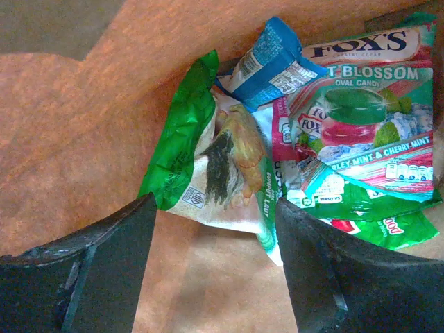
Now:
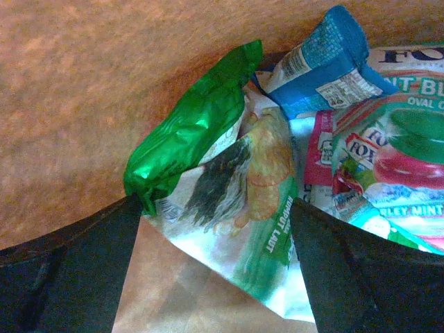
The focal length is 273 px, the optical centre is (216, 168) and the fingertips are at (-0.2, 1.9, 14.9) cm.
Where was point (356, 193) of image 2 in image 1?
[312, 157]
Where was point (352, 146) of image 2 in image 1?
[303, 123]
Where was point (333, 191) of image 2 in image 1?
[296, 161]
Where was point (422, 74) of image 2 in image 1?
[342, 62]
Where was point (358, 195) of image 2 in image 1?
[314, 159]
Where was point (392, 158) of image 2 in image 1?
[332, 126]
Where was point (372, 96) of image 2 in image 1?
[310, 79]
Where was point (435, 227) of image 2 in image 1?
[370, 170]
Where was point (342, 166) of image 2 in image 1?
[299, 140]
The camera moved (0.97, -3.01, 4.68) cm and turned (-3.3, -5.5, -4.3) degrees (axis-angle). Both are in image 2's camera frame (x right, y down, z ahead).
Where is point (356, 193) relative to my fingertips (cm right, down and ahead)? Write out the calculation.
Same point in image 1: (312, 157)
Lens distortion: small
With the camera's turn undone = (312, 157) rotated by (3.3, 5.5, 4.3) degrees = (344, 149)
Shift in y = 149 − 193 = -44 px
Pixels from centre = 149 − 168 = -19 px
Depth = (focal length × move down − pixels from centre × move ahead) ÷ shift = (273 × (-3.01) − (-19) × 4.68) ÷ (-44) = (-821.73 − (-88.92)) ÷ (-44) = -732.81 ÷ (-44) = 16.7 cm
Right of the camera = (x − centre x) × depth ÷ focal length = (356 − 216) × 16.7 ÷ 273 = 8.6 cm
Down from the camera = (y − centre y) × depth ÷ focal length = (193 − 168) × 16.7 ÷ 273 = 1.5 cm
From the fingertips = (right, down, depth) − fingertips = (8.6, 1.5, 16.7) − (-0.2, 1.9, 14.9) = (8.8, -0.4, 1.8) cm
If I closed now, would that point be between the fingertips? no
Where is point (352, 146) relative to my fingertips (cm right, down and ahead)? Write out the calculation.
Same point in image 1: (303, 123)
Lens distortion: small
With the camera's turn undone = (303, 123) rotated by (3.3, 5.5, 4.3) degrees = (338, 113)
Shift in y = 113 − 146 = -33 px
Pixels from centre = 113 − 168 = -55 px
Depth = (focal length × move down − pixels from centre × move ahead) ÷ shift = (273 × (-3.01) − (-55) × 4.68) ÷ (-33) = (-821.73 − (-257.4)) ÷ (-33) = -564.33 ÷ (-33) = 17.1 cm
Right of the camera = (x − centre x) × depth ÷ focal length = (352 − 216) × 17.1 ÷ 273 = 8.5 cm
Down from the camera = (y − centre y) × depth ÷ focal length = (146 − 168) × 17.1 ÷ 273 = -1.4 cm
From the fingertips = (right, down, depth) − fingertips = (8.5, -1.4, 17.1) − (-0.2, 1.9, 14.9) = (8.7, -3.3, 2.2) cm
If I closed now, would that point be between the fingertips? no
